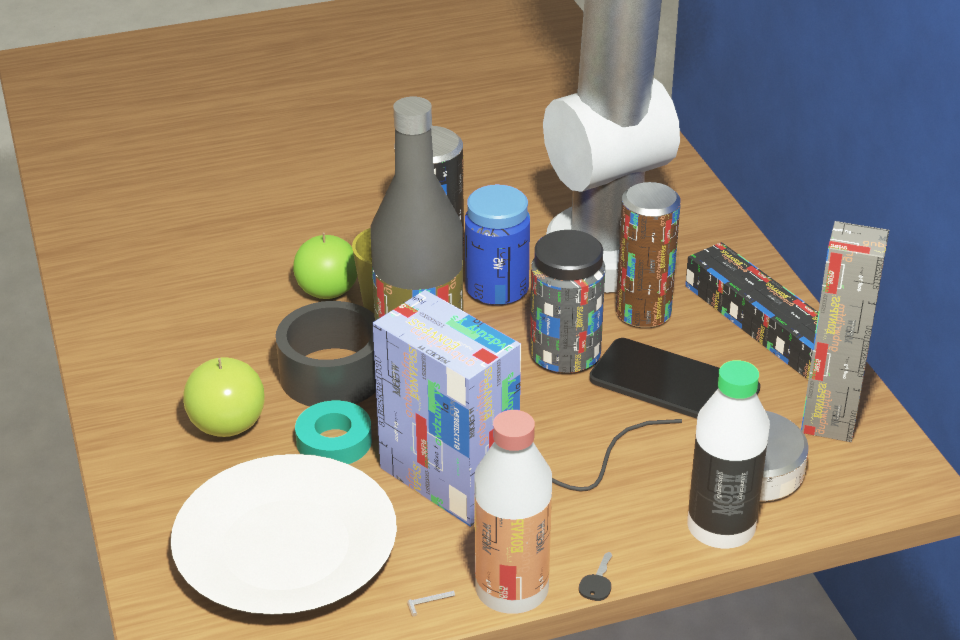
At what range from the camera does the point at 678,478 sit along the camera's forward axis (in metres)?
1.422

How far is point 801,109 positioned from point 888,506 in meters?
0.736

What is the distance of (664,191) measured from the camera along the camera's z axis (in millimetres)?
1527

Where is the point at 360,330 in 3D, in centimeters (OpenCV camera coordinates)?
(-10.9, 1.0, 153.7)

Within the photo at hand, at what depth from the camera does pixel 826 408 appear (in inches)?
56.77

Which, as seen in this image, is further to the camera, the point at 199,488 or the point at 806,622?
the point at 806,622

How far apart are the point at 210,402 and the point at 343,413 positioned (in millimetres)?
116

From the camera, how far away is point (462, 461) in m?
1.339

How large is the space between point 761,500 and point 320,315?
1.420 ft

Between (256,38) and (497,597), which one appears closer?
(497,597)

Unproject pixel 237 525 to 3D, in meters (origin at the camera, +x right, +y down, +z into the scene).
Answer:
(-0.198, 0.167, 1.373)

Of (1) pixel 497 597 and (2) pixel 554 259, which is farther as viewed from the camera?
(2) pixel 554 259

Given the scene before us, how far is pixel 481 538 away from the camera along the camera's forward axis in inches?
49.98

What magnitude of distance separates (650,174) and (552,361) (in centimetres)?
35.6

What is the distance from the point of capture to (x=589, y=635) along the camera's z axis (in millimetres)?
2153

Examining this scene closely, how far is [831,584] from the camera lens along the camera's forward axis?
2189mm

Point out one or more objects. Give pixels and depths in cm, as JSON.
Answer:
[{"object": "bottle", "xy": [512, 518], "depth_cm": 123.9}, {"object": "phone", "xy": [656, 376], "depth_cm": 151.6}]

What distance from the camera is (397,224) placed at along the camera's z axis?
1358 millimetres
